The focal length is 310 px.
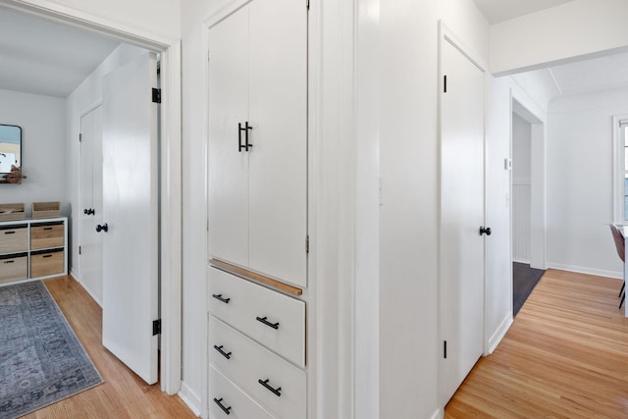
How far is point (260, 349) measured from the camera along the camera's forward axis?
132 centimetres

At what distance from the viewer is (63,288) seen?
3.78 m

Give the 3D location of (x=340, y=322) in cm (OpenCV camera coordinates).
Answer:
(9, 37, 102)

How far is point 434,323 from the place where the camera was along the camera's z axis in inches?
64.2

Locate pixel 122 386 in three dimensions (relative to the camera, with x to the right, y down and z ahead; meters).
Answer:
(-1.22, 1.13, 2.00)

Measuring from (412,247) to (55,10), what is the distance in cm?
198

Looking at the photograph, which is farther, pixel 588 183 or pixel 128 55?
pixel 588 183

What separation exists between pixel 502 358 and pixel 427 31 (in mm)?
2329

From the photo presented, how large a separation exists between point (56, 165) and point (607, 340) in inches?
265

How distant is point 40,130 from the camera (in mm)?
4395

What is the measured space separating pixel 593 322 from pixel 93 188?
204 inches

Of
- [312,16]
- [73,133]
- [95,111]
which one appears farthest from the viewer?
[73,133]

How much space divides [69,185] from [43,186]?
1.10ft

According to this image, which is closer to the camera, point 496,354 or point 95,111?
point 496,354

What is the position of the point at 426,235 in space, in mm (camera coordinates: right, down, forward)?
(557, 131, 1551)

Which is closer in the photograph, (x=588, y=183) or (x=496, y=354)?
(x=496, y=354)

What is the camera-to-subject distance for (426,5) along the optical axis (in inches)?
58.8

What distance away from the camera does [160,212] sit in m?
2.04

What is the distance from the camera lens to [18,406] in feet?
5.90

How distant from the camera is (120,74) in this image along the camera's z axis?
7.25 feet

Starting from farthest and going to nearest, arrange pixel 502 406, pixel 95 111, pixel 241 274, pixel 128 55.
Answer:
pixel 95 111 > pixel 128 55 > pixel 502 406 > pixel 241 274

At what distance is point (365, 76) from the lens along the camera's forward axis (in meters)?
1.01

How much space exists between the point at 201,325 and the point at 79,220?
10.5 ft
